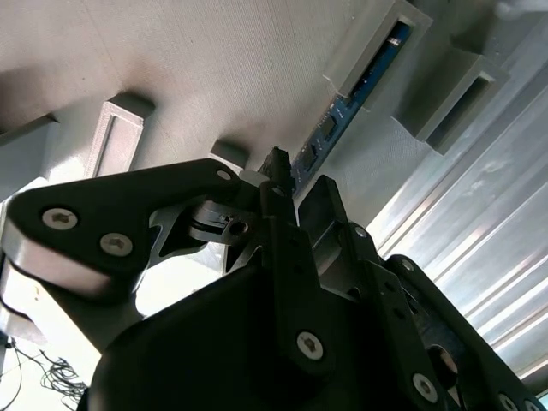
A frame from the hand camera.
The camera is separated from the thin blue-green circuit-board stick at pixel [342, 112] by 130 mm.
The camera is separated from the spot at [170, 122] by 154 mm.
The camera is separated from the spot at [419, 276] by 120 mm.
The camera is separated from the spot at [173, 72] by 143 mm.
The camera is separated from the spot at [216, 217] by 109 mm.
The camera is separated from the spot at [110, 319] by 69 mm.
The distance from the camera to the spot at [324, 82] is 144 mm.
